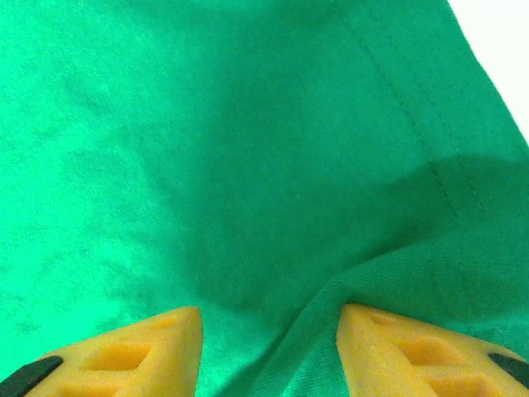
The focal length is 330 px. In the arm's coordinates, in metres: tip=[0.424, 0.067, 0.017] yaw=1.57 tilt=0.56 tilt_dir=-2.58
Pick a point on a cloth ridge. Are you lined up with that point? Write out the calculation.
Cloth ridge: pixel (331, 314)
Where the gripper would land: (277, 315)
Error right in the image ≈ 0.016 m
Error up in the image ≈ 0.003 m
Image right, in the arm's axes = (cos(yaw), sin(yaw)) = (cos(1.57), sin(1.57)) = (0.001, 1.000)
Image up, in the arm's axes = (-sin(yaw), cos(yaw)) = (-1.000, 0.001)
Move = error right × image right + error up × image up = 0.016 × (0.001, 1.000) + 0.003 × (-1.000, 0.001) = (-0.003, 0.016) m
New position = tip + move = (0.424, 0.067) + (-0.003, 0.016) = (0.421, 0.083) m
Distance to move = √((-0.003)² + 0.016²) = 0.016 m
Lined up (within 0.02 m)? 0.016 < 0.02, so yes
